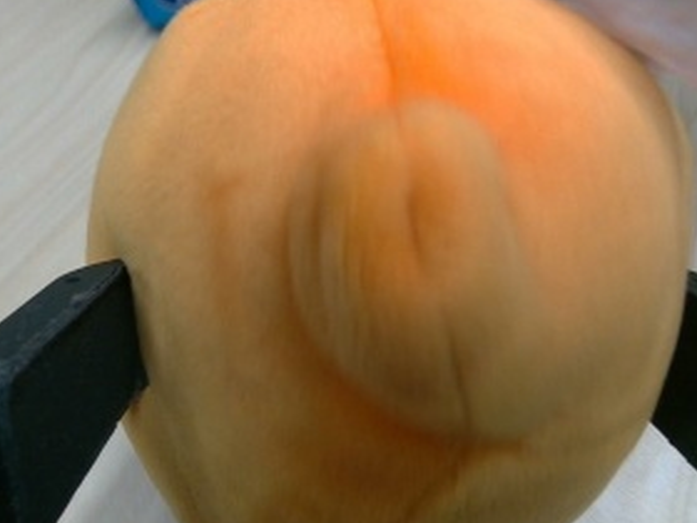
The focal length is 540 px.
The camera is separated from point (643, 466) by 15.1 centimeters.
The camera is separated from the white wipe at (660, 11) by 7.4 centimeters.
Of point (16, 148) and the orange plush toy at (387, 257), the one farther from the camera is point (16, 148).
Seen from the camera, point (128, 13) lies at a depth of 31.7 centimeters.
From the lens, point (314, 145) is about 6.7 centimeters away.
